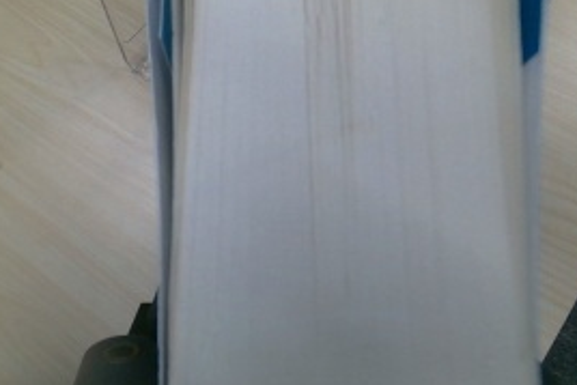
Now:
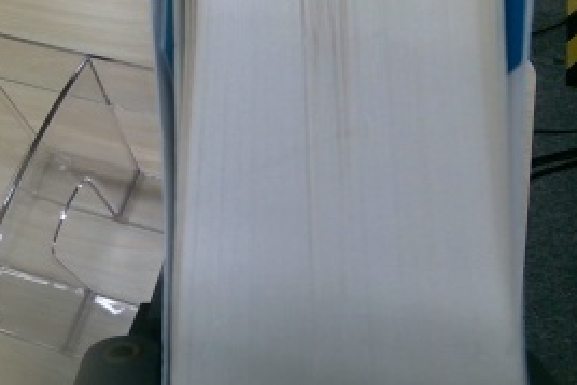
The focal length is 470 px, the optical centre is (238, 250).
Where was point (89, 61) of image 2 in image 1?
out of view
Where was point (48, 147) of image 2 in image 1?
out of view
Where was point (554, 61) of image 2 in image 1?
out of view
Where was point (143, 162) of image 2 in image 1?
out of view
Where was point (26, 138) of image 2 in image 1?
out of view
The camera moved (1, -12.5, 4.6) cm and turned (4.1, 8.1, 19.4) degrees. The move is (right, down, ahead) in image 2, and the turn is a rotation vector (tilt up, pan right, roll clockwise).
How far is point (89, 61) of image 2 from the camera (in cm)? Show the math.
Same point in image 1: out of view, so can't triangulate
Depth by eye ≈ 23.9 cm
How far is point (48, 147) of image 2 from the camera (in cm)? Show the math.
Same point in image 1: out of view, so can't triangulate
Depth by eye ≈ 22.9 cm
